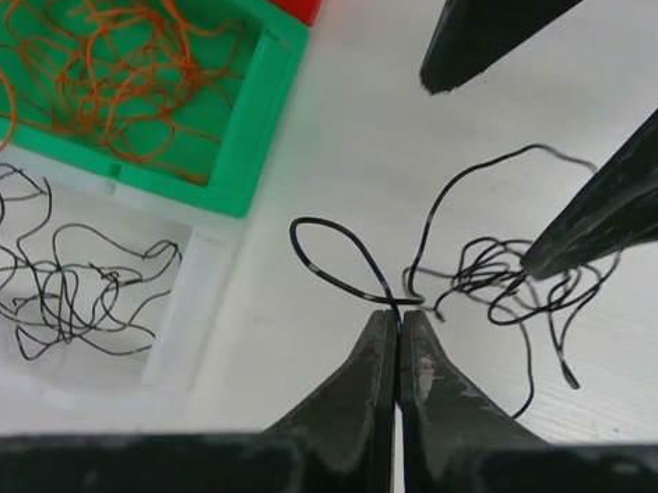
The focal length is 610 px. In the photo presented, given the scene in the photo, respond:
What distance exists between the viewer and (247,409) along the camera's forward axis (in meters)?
0.39

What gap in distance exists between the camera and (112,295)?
1.307 feet

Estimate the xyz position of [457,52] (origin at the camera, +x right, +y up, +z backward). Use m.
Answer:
(0.039, 0.058, -0.176)

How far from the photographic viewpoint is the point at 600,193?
0.418 feet

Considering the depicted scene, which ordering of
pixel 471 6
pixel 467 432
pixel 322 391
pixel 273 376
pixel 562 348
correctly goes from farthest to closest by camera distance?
pixel 273 376, pixel 562 348, pixel 471 6, pixel 322 391, pixel 467 432

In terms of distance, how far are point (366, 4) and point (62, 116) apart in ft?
0.67

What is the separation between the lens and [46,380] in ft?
1.10

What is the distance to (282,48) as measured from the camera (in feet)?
1.16

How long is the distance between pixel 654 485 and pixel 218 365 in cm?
38.1

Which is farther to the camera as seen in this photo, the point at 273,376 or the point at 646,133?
the point at 273,376

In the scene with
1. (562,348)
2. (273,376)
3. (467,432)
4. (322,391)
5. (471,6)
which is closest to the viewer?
(467,432)

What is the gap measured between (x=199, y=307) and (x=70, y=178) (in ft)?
0.32

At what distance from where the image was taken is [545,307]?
358 millimetres

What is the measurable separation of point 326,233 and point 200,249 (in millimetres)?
77

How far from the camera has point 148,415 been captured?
405 millimetres

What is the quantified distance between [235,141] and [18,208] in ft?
0.54

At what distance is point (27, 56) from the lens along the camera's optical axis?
0.38m

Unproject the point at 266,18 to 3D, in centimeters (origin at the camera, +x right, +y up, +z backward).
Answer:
(-3.4, 12.6, -34.0)

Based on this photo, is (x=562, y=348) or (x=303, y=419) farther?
(x=562, y=348)

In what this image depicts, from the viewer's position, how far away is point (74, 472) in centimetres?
3.4

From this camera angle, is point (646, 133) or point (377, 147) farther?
point (377, 147)

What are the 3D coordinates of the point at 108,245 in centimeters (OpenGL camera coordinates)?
(-13.8, 0.1, -40.5)

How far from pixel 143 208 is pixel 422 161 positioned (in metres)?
0.16
